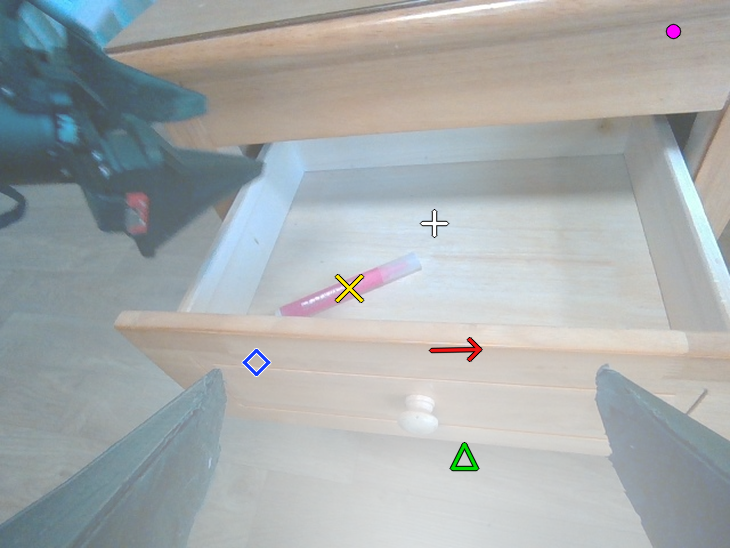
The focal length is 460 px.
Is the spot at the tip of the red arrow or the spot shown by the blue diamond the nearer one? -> The spot at the tip of the red arrow.
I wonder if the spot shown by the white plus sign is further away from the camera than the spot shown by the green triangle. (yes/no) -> No.
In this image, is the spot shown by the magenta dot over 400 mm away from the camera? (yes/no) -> No.
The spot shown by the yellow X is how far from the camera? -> ~392 mm.
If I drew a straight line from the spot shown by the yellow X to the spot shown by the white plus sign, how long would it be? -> ~105 mm.
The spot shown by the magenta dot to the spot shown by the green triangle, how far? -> ~498 mm.
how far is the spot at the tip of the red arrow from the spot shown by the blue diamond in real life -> ~140 mm.
